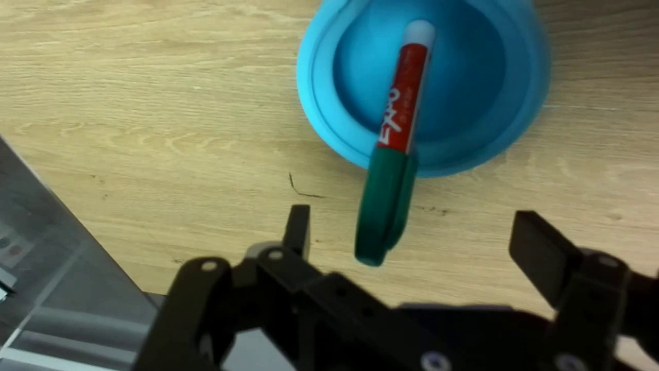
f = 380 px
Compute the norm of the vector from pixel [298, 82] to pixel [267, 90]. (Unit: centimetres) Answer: approx 10.1 centimetres
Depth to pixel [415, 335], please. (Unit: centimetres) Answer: Roughly 7.6 centimetres.
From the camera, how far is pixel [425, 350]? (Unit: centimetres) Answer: It's 7.2 centimetres away.
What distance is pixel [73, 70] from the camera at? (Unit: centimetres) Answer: Depth: 27.5 centimetres.
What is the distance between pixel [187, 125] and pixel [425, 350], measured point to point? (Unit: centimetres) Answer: Somewhere around 26.6 centimetres.
